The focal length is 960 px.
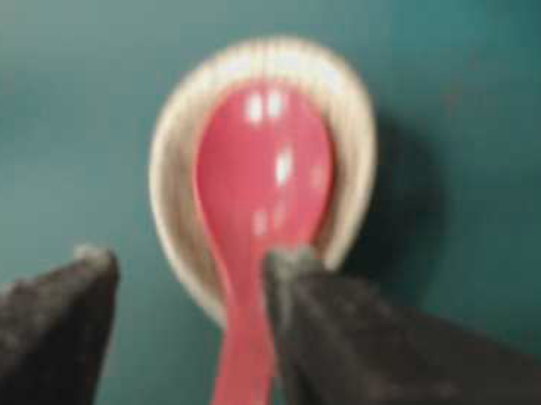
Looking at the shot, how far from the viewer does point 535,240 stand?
0.831ft

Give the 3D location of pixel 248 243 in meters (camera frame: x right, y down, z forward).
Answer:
(-0.006, 0.011, 0.251)

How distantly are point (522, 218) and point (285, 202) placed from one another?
6.2 centimetres

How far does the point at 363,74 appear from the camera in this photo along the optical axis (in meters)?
0.297

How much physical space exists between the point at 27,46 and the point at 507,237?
0.185 m

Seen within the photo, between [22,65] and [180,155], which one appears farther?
[22,65]

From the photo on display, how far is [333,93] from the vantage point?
27.5cm

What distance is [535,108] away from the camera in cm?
27.6

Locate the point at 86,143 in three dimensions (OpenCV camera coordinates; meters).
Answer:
(-0.060, -0.019, 0.309)

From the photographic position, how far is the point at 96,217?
29.2 centimetres

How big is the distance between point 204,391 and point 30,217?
0.087 m

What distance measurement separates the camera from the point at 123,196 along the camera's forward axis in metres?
0.294

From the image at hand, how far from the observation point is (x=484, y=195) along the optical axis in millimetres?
264

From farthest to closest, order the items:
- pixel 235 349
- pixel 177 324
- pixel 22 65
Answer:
pixel 22 65 → pixel 177 324 → pixel 235 349

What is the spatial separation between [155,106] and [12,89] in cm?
5.8

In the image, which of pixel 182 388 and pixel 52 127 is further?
pixel 52 127

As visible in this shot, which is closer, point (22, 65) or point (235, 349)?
point (235, 349)

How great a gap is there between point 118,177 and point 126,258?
3.0 cm

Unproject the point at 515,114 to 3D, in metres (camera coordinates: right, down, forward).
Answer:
(0.069, -0.025, 0.276)

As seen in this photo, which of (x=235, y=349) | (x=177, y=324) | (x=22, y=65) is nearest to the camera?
(x=235, y=349)

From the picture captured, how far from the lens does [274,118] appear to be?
0.272m

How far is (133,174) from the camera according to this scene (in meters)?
0.298
